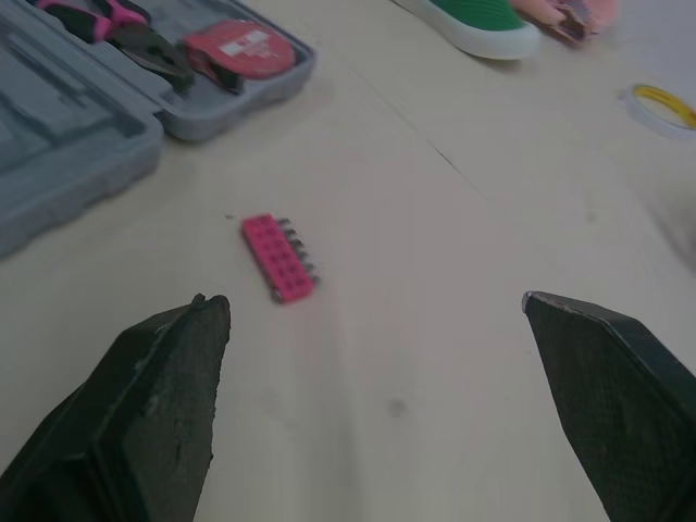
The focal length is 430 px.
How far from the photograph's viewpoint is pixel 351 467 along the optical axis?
0.158m

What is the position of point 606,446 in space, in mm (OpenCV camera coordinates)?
(42, 30, 70)

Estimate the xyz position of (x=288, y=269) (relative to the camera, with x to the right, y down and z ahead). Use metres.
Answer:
(-0.028, 0.003, 0.199)

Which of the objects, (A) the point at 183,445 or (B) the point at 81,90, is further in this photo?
(B) the point at 81,90

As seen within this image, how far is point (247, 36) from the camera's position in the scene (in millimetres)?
277

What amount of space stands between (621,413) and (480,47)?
1.326 feet

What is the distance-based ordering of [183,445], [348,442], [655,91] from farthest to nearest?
[655,91], [348,442], [183,445]

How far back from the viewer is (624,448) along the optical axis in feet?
0.216

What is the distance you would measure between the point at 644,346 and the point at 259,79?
0.252 m

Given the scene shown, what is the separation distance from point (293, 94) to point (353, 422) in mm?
214

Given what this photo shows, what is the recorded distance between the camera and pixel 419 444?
0.556 ft

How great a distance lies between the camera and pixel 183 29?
0.284 metres

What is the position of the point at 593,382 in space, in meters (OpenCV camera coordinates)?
(0.042, 0.021, 0.073)

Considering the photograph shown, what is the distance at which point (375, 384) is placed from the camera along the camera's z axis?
0.180m

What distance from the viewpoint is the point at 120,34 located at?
0.250 metres

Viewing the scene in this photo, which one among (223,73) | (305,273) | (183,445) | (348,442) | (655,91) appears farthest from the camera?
(655,91)

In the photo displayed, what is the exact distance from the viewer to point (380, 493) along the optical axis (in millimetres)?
156

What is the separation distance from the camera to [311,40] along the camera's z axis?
1.102 feet

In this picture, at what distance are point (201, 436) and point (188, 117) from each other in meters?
0.187

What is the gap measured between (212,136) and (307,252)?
9.1cm

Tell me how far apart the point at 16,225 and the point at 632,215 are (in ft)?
1.225

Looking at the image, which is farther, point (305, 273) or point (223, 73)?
point (223, 73)

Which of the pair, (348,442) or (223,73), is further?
(223,73)
